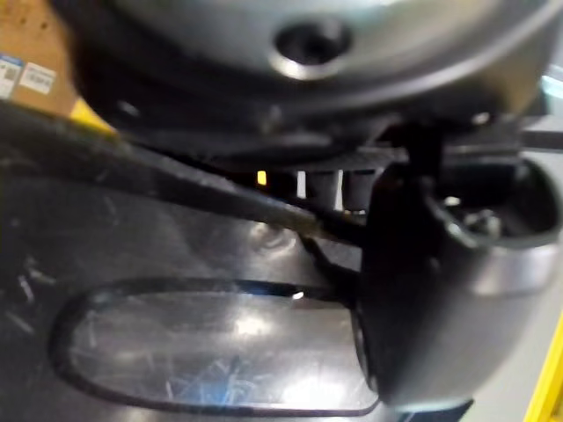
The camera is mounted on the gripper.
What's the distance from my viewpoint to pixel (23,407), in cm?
I'd say 7.2 cm.

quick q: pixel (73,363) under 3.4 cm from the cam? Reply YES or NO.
NO

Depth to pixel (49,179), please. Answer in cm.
I'd estimate 5.7 cm.

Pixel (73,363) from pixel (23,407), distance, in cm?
About 2.0 cm.

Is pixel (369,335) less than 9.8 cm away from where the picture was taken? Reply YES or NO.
YES

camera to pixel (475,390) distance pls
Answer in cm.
About 6.8 cm.

